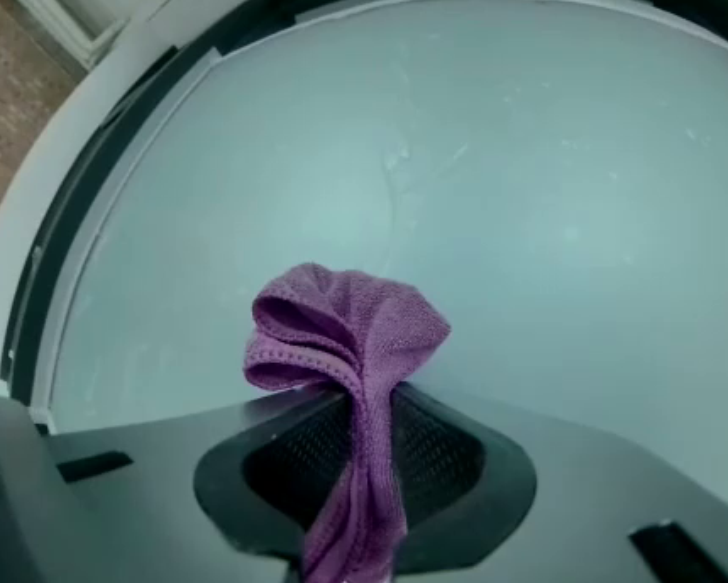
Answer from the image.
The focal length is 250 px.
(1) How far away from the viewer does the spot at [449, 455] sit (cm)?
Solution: 7.0cm from the camera.
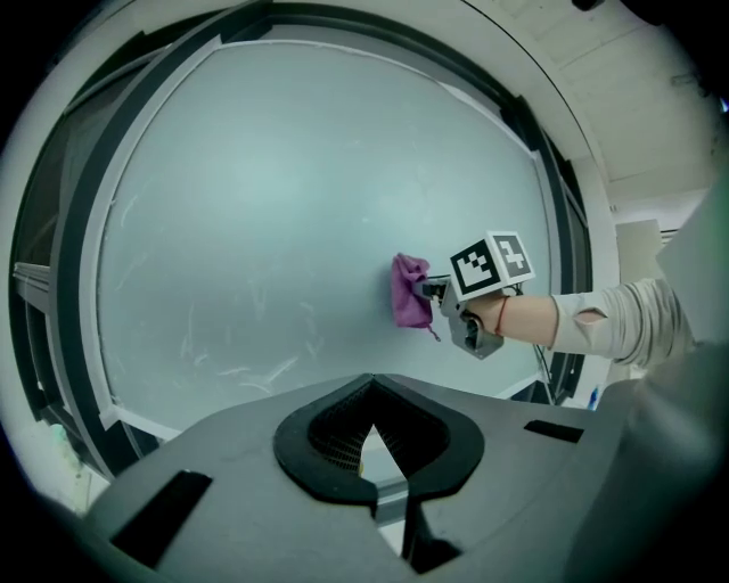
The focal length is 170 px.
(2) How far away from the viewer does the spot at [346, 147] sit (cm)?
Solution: 30.7cm from the camera.
